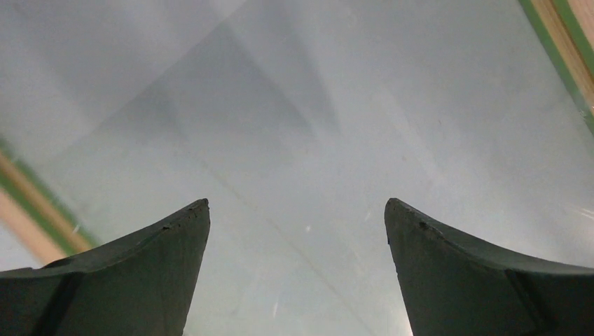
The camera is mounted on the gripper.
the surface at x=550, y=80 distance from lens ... 18 centimeters.
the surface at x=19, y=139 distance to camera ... 18 centimeters.
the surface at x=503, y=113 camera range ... 18 centimeters.
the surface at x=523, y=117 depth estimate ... 18 centimeters.
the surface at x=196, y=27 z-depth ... 17 centimeters.
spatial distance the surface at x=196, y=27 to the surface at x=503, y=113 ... 19 centimeters.
